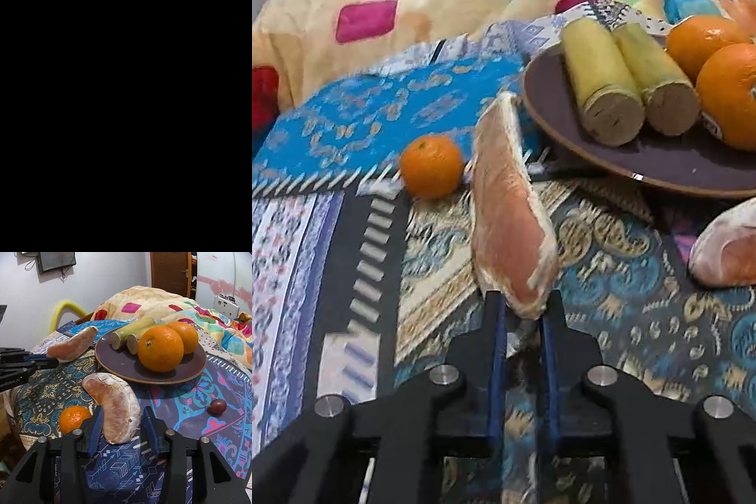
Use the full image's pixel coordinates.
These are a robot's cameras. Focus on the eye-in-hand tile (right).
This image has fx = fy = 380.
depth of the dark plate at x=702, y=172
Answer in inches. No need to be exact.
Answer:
The dark plate at x=702, y=172 sits about 7in away.
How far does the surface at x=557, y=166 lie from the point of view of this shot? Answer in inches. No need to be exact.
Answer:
Looks like 8in.
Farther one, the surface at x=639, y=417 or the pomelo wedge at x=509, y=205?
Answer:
My answer is the pomelo wedge at x=509, y=205.
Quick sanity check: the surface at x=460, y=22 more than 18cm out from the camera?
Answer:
yes
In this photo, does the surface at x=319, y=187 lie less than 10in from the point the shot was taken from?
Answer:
yes
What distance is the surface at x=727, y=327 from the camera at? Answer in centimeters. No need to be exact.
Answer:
Depth: 13cm.
